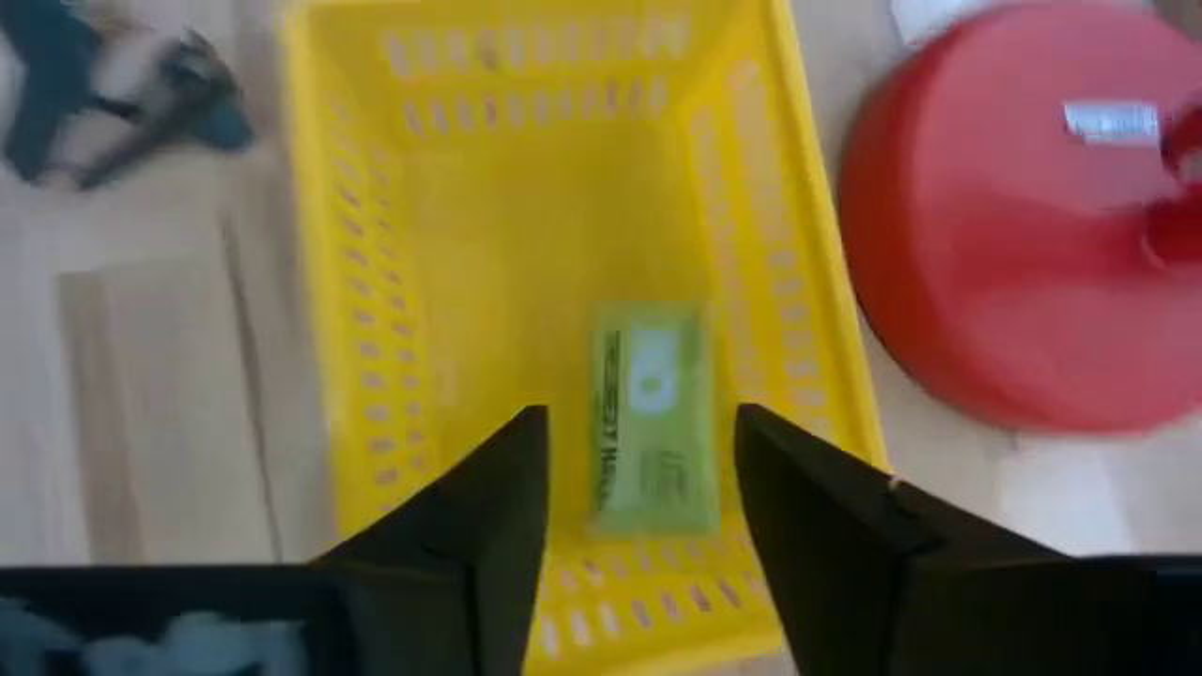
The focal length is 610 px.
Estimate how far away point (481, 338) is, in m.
0.174
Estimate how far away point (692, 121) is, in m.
0.178
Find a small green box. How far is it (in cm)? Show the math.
Pixel: (652, 417)
Edges: (594, 419), (711, 418)
Size in the image = √((711 − 594)² + (419 − 418)²) = 117 px
Actual size ≈ 3.1 cm
Distance from the camera = focal length × actual size ÷ size in the image = 610 × 3.1 ÷ 117 = 16.2 cm
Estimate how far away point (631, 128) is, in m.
0.184
